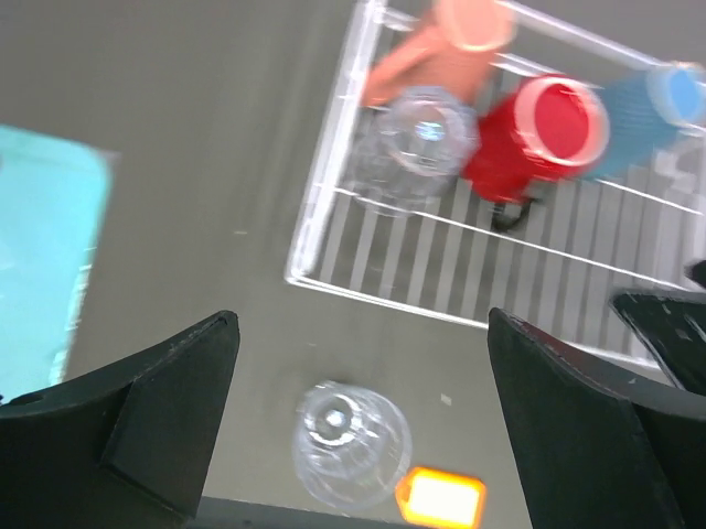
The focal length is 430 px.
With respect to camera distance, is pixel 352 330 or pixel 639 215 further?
pixel 639 215

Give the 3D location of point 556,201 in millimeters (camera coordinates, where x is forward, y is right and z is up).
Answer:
(466, 215, 70)

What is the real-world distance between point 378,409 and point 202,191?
0.846 feet

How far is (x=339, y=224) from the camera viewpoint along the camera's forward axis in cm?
41.1

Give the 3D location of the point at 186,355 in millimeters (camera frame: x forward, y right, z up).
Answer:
(108, -43, -23)

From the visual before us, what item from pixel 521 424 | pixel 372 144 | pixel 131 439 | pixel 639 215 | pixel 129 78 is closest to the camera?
pixel 131 439

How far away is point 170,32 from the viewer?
1.293ft

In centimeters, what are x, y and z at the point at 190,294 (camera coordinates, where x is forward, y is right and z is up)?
(37.7, -14.8, -2.6)

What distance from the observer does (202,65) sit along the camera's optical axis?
1.305ft

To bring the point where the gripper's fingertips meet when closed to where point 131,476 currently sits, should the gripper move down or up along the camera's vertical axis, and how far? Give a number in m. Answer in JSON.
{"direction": "down", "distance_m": 0.022}

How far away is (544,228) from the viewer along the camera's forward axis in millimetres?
459

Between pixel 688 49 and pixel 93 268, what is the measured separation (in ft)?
2.347

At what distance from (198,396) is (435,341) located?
331 mm

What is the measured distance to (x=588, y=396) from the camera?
0.266 ft

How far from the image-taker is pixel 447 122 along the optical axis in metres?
0.302

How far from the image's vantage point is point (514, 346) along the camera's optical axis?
122mm

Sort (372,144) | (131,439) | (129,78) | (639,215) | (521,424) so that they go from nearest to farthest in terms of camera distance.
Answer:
1. (131,439)
2. (521,424)
3. (372,144)
4. (129,78)
5. (639,215)

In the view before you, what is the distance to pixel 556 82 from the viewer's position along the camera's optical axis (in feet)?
1.071

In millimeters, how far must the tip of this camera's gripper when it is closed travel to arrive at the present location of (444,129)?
199

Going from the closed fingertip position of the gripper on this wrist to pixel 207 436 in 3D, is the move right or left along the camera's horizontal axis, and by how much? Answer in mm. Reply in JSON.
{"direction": "left", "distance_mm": 44}

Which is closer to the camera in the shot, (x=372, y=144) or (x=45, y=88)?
(x=372, y=144)

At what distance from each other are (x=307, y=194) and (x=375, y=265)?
93mm

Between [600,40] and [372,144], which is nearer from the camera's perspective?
[372,144]

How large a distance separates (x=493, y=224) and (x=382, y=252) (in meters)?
0.107

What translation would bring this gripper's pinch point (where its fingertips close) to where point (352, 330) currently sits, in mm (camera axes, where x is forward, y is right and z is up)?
(256, -7, -42)

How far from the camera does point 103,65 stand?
14.90 inches

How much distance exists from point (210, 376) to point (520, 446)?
8.9 centimetres
